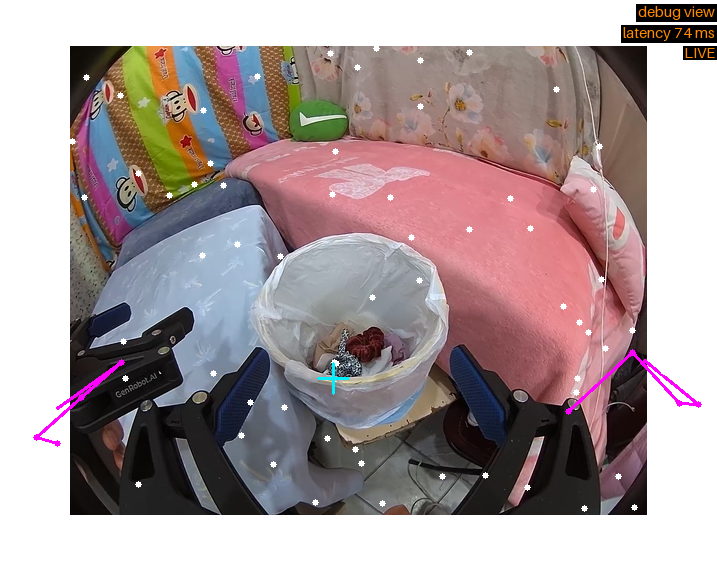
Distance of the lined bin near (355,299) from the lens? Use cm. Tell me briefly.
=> Close to 44.5 cm.
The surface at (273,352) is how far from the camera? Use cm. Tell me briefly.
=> The surface at (273,352) sits about 21.7 cm away.
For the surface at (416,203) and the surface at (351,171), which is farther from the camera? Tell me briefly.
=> The surface at (351,171) is more distant.
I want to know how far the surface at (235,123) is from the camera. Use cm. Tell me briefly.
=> That's 78.1 cm.
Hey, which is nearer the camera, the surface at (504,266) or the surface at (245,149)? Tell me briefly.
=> The surface at (504,266) is the nearer one.
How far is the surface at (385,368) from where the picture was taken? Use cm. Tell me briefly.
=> About 38.8 cm from the camera.
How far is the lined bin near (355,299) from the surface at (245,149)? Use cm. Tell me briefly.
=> 111.2 cm or so.
